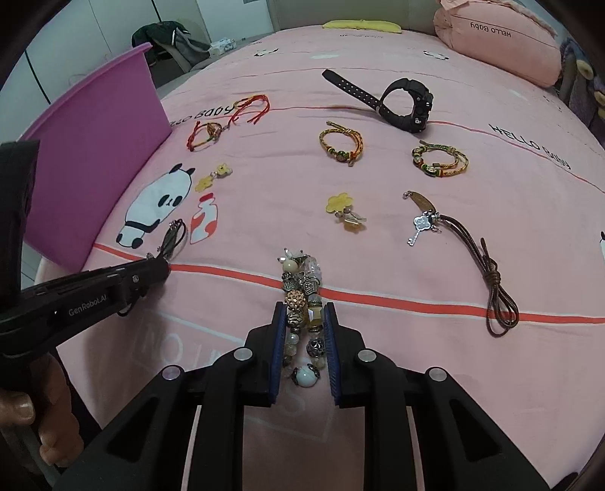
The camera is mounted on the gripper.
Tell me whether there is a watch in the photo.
Yes, there is a watch lying on the bed.
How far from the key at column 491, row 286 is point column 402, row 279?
6.4 centimetres
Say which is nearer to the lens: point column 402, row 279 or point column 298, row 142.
Point column 402, row 279
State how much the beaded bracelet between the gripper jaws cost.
I can't tell the bracelet's cost from the photo.
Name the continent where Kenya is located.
Africa
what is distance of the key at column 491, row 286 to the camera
11.3 centimetres
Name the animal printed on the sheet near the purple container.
A black and white panda
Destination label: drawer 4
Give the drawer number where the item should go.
The item should go in drawer 4.
